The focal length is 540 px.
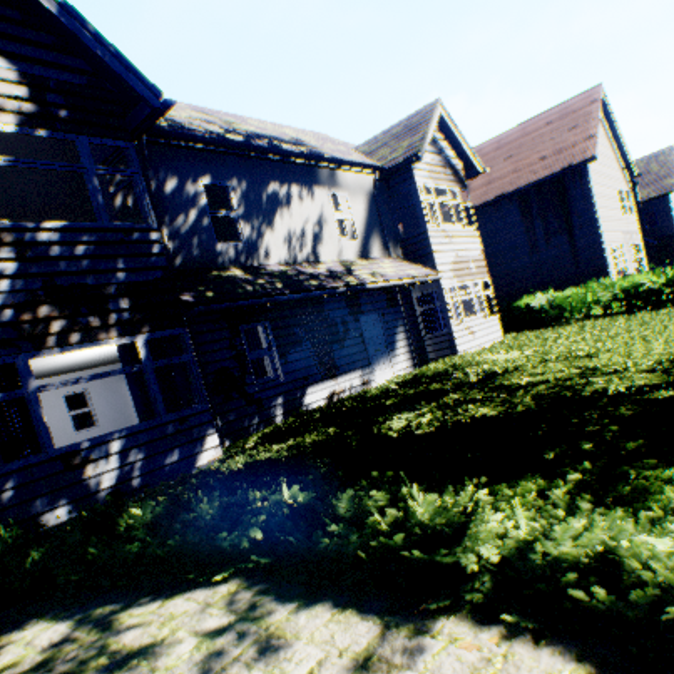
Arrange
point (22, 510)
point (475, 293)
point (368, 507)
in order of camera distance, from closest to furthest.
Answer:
point (368, 507) < point (22, 510) < point (475, 293)

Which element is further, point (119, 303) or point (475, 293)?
point (475, 293)

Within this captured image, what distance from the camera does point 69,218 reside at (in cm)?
1911

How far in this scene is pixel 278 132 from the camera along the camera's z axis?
2015cm

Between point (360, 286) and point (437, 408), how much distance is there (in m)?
5.15

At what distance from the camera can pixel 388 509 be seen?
4.44m

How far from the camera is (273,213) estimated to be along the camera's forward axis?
14681mm

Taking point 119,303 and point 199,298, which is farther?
point 199,298

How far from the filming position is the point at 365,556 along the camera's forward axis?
446 centimetres

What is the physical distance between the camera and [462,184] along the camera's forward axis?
2197cm

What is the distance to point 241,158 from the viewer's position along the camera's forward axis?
14214mm

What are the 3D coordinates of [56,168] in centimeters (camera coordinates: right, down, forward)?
(-465, -274, 893)

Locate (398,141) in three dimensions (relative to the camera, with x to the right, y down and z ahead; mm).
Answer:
(2048, -6641, 19948)

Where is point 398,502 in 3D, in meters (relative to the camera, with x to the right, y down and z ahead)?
(0.56, 1.53, 4.80)

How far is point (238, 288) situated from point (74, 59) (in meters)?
4.90

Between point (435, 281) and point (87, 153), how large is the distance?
482 inches

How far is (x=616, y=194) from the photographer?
106 feet

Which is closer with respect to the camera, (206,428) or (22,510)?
(22,510)

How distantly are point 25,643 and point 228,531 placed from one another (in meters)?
2.13

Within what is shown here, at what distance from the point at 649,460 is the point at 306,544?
348 centimetres

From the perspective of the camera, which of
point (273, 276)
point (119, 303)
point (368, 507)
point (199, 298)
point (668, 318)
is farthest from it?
point (668, 318)

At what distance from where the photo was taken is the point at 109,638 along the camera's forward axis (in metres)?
4.17

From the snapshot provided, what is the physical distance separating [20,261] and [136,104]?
411cm
